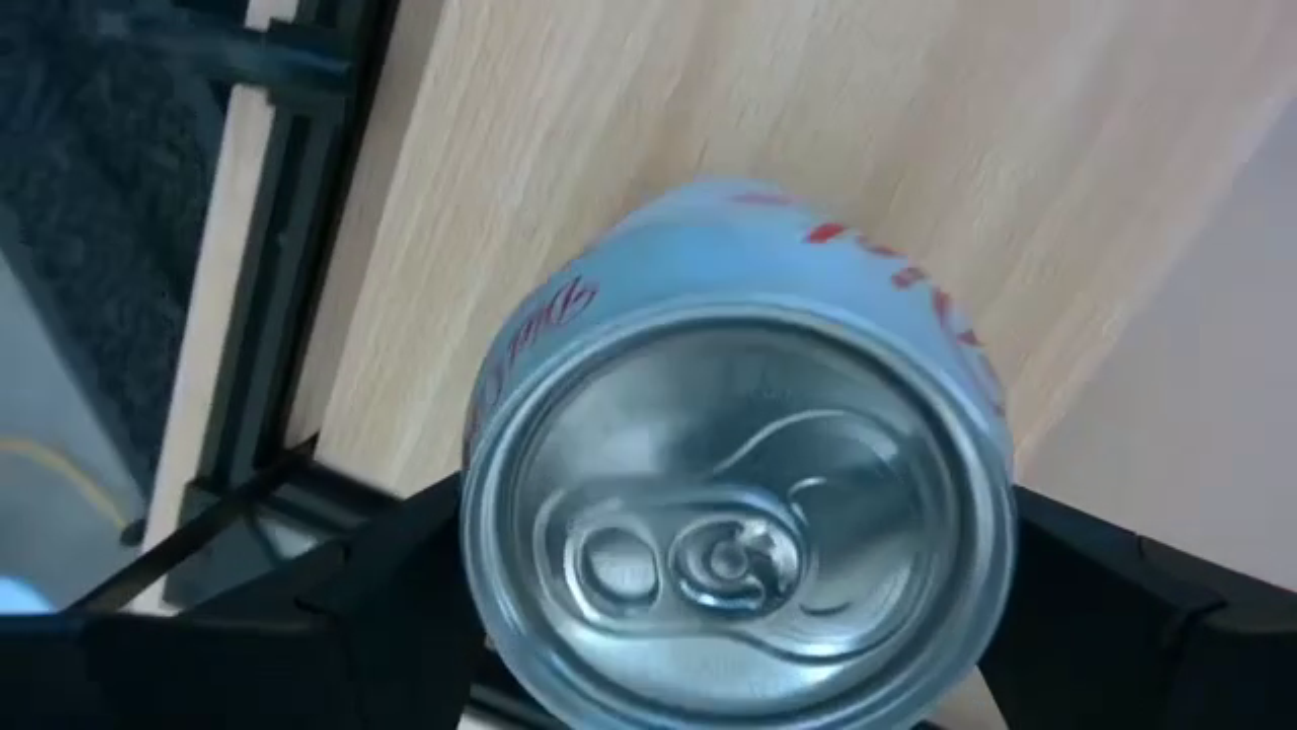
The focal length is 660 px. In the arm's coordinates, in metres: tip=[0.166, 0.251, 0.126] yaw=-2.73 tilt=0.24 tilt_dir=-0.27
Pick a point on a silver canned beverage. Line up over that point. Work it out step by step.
Silver canned beverage: at (740, 505)
Going straight down, the gripper lands at: (715, 488)
Error right in the image ≈ 0.007 m
Error up in the image ≈ 0.012 m (measured parallel to the ground, though from here the point appears below the landing spot)
Image right, in the arm's axes = (cos(yaw), sin(yaw)) = (cos(-2.73), sin(-2.73)) = (-0.916, -0.400)
Image up, in the arm's axes = (-sin(yaw), cos(yaw)) = (0.400, -0.916)
Move = error right × image right + error up × image up = 0.007 × (-0.916, -0.400) + 0.012 × (0.400, -0.916) = (-0.002, -0.014) m
Target = tip + move = (0.166, 0.251) + (-0.002, -0.014) = (0.164, 0.237) m
Length of the move = √((-0.002)² + (-0.014)²) = 0.014 m
Already lined up (within 0.02 m)? 0.014 < 0.02, so yes
